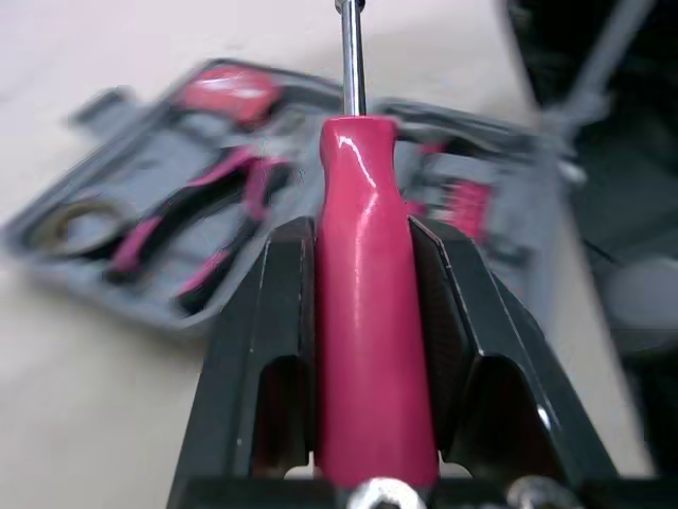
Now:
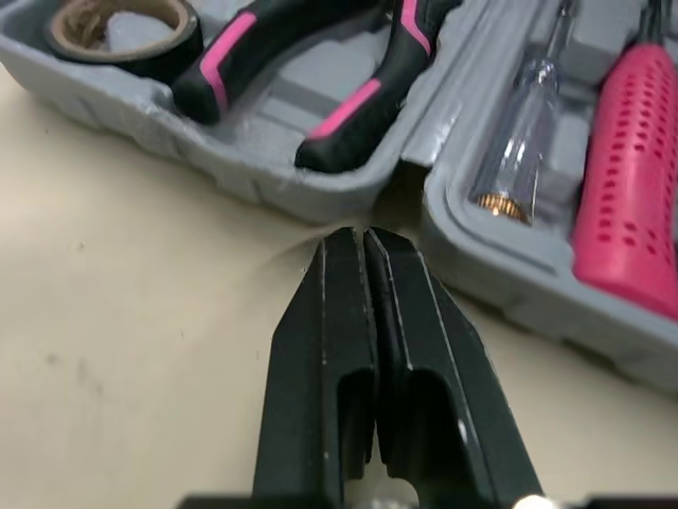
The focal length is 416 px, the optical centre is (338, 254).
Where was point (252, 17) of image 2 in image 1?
[159, 219]
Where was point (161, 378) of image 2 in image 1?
[95, 449]
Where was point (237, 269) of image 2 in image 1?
[146, 377]
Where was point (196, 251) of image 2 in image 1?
[122, 367]
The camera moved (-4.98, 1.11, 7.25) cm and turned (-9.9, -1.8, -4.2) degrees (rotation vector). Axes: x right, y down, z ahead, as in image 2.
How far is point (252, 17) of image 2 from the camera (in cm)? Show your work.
Same point in image 1: (159, 219)
Lens distortion: small
Corrected for the turn = (159, 219) rotated by (9.9, 1.8, 4.2) degrees = (175, 133)
Shift in y = 133 − 17 = 116 px
Pixels from centre = 133 − 254 = -121 px
Depth = (focal length × move down − pixels from centre × move ahead) ÷ shift = (416 × 1.11 − (-121) × 7.25) ÷ 116 = (461.76 − (-877.25)) ÷ 116 = 1339.01 ÷ 116 = 11.5 cm
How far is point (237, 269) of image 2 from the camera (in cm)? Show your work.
Same point in image 1: (146, 377)
Lens distortion: small
Corrected for the turn = (146, 377) rotated by (9.9, 1.8, 4.2) degrees = (162, 288)
Shift in x = 162 − 237 = -75 px
Pixels from centre = 162 − 338 = -176 px
Depth = (focal length × move right − pixels from centre × move ahead) ÷ shift = (416 × (-4.98) − (-176) × 7.25) ÷ (-75) = (-2071.68 − (-1276)) ÷ (-75) = -795.68 ÷ (-75) = 10.6 cm
